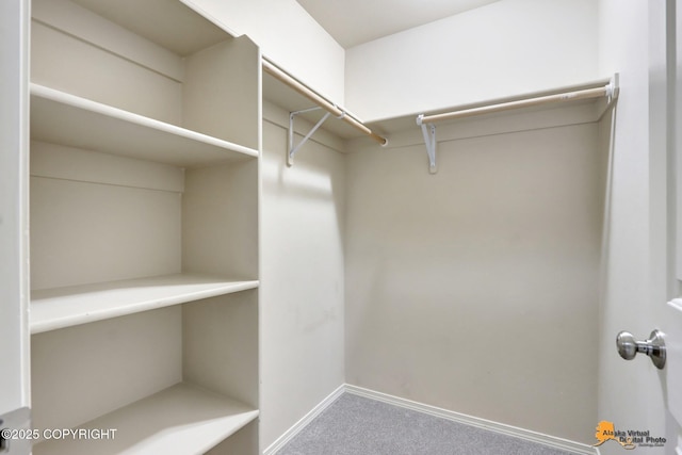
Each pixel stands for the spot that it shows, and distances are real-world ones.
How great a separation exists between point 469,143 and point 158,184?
169cm

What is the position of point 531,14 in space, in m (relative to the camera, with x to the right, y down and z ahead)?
(1.08, -1.22, 1.78)

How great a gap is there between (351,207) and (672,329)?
1.85 metres

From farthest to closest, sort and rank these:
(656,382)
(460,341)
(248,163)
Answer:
1. (460,341)
2. (248,163)
3. (656,382)

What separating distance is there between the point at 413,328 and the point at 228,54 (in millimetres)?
1844

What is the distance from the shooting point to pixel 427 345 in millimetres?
2041

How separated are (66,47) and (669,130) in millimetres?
1488

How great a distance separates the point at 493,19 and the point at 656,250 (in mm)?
1815

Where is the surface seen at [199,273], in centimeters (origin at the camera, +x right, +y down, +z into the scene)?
(-53, 17, 117)

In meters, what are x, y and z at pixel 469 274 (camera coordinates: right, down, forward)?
(0.79, 0.29, 1.93)

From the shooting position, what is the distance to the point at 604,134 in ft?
5.01

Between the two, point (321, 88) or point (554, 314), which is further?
point (321, 88)

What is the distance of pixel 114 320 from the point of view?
3.28 ft

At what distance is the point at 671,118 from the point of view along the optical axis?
584 millimetres

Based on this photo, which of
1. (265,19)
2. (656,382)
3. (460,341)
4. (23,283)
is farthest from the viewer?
(460,341)

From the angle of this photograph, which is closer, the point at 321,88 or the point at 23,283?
the point at 23,283

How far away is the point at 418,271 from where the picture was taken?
6.82ft

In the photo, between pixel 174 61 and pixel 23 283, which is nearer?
pixel 23 283

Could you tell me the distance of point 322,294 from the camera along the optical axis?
2.08 metres

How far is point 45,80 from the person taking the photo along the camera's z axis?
86 cm

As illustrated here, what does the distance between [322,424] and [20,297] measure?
1892mm

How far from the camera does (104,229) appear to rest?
0.99m

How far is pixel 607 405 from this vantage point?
1425mm
